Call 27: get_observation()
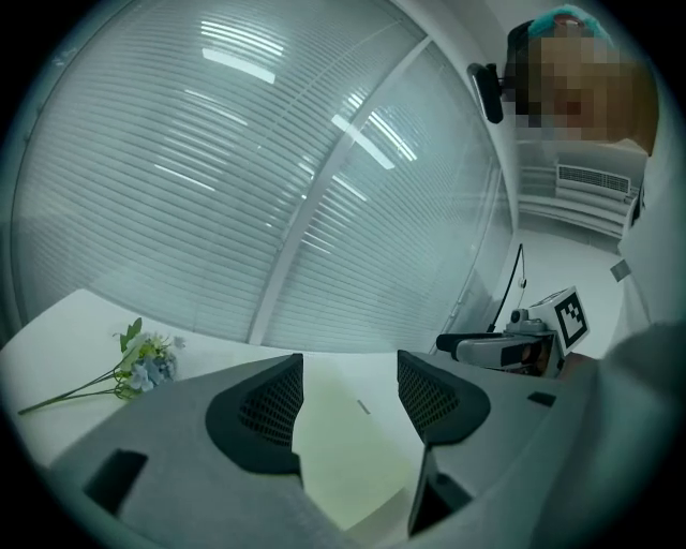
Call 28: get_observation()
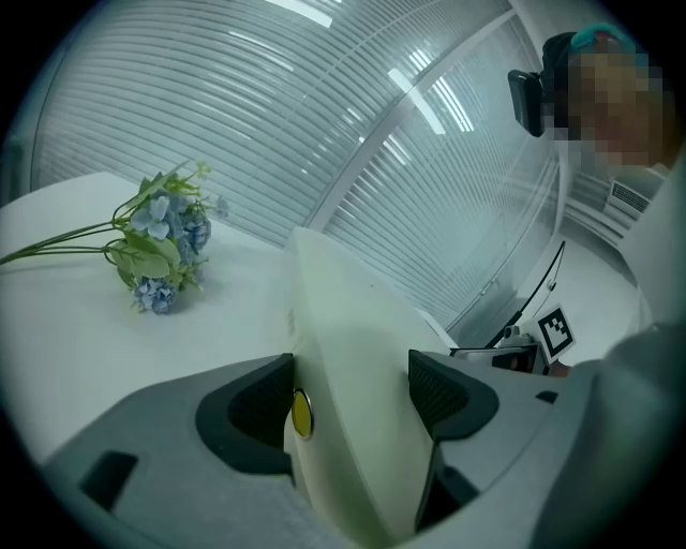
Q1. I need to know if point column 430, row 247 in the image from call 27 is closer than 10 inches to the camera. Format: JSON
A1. {"estimate": false}

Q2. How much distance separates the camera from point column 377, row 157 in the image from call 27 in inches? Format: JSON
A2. {"estimate_in": 16.7}

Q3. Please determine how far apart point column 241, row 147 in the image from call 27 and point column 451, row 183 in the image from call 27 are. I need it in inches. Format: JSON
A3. {"estimate_in": 32.4}

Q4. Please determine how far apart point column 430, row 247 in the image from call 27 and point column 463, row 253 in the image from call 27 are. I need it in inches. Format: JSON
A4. {"estimate_in": 14.9}

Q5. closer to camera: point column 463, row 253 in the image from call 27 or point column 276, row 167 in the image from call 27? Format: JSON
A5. {"estimate": "point column 276, row 167 in the image from call 27"}

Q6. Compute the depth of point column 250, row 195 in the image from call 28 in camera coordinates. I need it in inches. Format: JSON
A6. {"estimate_in": 11.5}

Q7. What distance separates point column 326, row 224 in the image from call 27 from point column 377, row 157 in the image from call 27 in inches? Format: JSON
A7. {"estimate_in": 10.6}

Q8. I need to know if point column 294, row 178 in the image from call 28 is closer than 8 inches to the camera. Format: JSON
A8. {"estimate": false}

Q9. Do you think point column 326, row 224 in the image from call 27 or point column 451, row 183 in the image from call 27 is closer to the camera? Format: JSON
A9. {"estimate": "point column 326, row 224 in the image from call 27"}

